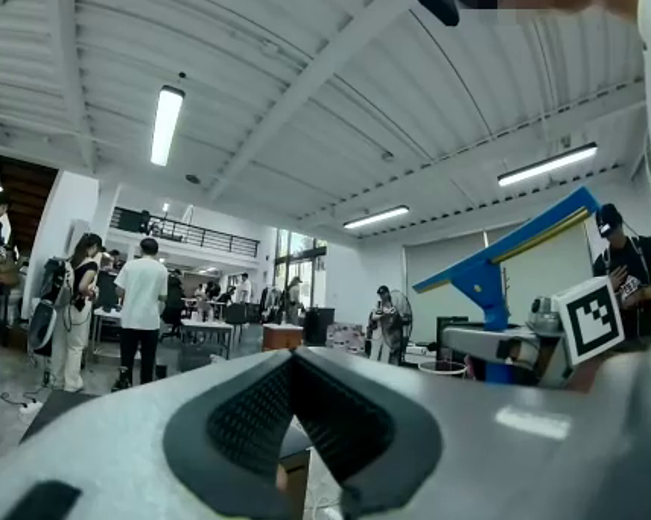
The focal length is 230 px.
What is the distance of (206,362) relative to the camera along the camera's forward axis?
9.793 feet

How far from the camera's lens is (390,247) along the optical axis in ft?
16.220

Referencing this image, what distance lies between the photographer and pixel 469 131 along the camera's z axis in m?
2.044

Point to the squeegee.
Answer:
(507,254)

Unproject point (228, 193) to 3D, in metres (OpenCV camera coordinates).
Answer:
(-1.592, -1.107, 3.485)

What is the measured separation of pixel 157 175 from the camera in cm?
278.0

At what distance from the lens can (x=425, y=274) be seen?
470.9 cm

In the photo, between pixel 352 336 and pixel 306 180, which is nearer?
pixel 306 180

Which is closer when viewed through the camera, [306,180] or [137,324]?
[137,324]

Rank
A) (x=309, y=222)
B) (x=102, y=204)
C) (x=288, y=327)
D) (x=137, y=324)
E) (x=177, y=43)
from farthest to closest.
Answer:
(x=309, y=222) → (x=288, y=327) → (x=102, y=204) → (x=137, y=324) → (x=177, y=43)

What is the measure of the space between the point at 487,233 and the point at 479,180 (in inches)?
54.51

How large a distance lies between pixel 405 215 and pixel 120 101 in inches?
179.60

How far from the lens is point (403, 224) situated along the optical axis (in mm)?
4753

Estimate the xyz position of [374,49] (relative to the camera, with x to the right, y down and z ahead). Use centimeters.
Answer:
(41.8, -147.2, 126.7)

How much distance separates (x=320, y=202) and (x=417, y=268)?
2.526 m

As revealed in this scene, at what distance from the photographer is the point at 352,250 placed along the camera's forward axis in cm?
543.5

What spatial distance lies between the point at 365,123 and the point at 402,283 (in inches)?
136.11

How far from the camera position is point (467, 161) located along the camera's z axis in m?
2.366
